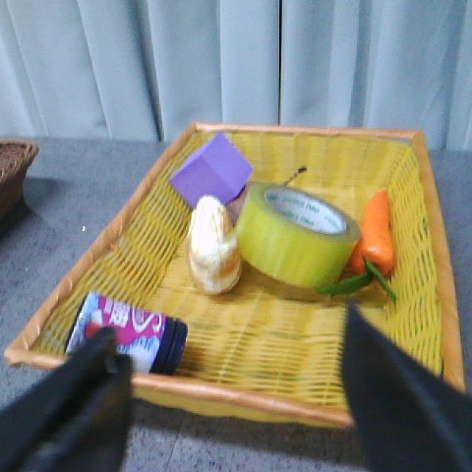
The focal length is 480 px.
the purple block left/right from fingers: Left: 0.5 in.
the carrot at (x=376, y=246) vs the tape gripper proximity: The tape.
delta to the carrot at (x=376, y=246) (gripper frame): Right: 5.2 in, down: 4.0 in and forward: 12.1 in.
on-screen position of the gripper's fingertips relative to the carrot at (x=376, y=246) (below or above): Below.
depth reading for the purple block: 20.1 in.
